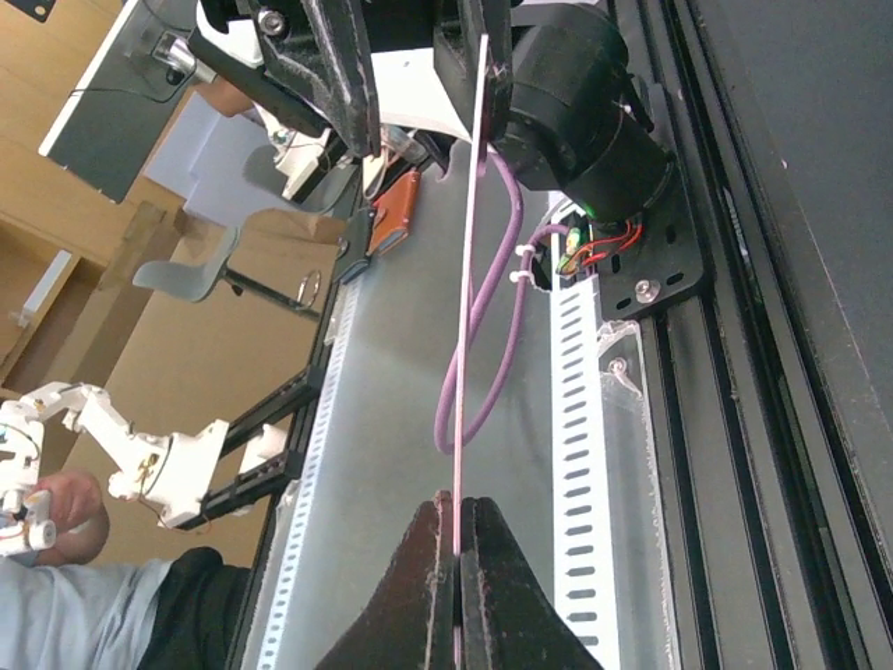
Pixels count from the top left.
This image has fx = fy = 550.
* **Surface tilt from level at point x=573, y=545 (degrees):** 1
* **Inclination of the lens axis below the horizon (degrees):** 30
